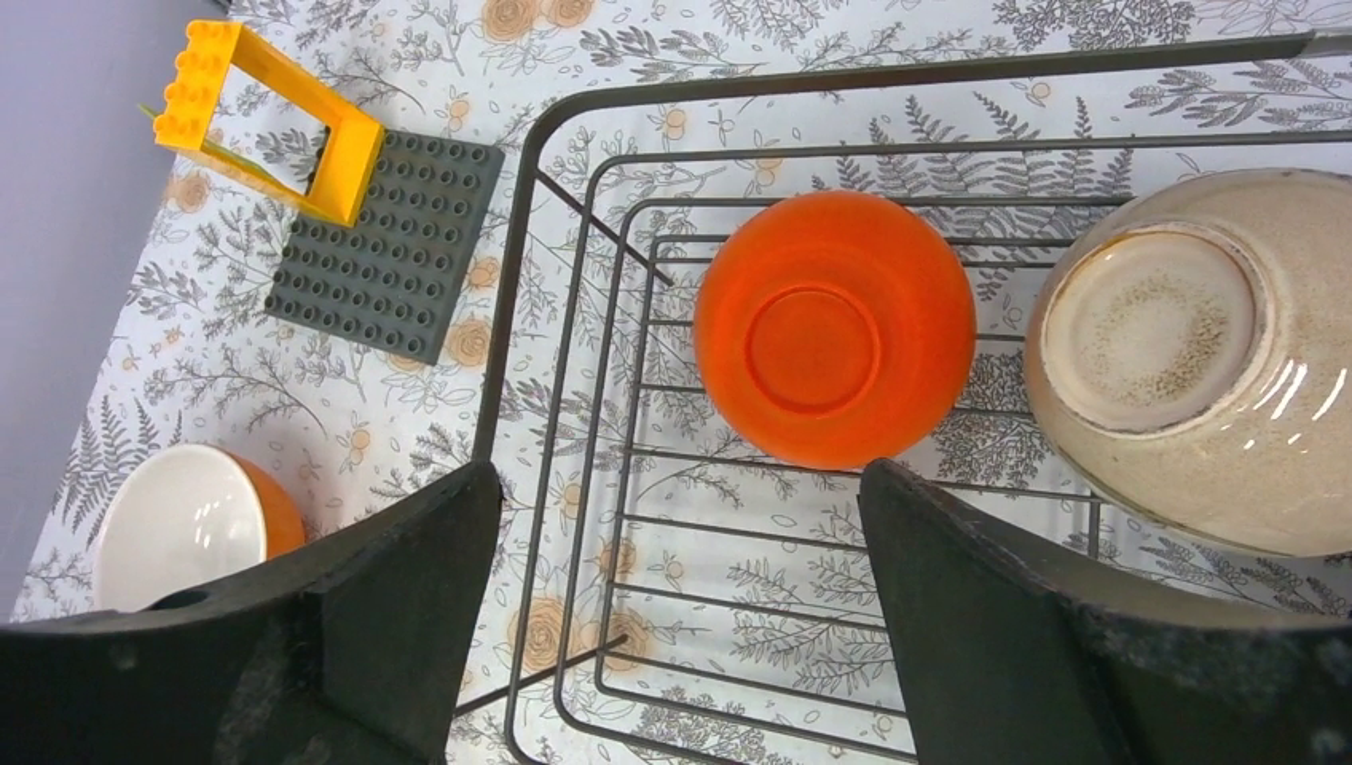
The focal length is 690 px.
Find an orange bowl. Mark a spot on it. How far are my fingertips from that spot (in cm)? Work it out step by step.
Where the fingertips would meet: at (678, 475), depth ≈ 14.9 cm
Orange bowl: at (833, 306), depth ≈ 23.1 cm
Forward = object depth - fingertip depth = 23.1 - 14.9 = 8.2 cm
Right of the fingertips ≈ 5.1 cm
Down from the fingertips ≈ -4.6 cm
Total distance = sqrt(forward^2 + right^2 + down^2) = sqrt(8.2^2 + 5.1^2 + (-4.6)^2) = 10.7 cm
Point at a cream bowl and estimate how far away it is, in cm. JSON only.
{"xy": [1190, 349], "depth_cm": 17.7}
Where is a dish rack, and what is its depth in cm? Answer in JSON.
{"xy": [640, 262], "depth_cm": 32.3}
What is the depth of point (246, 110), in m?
0.463
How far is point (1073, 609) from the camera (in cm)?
7.0
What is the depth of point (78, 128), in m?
0.466
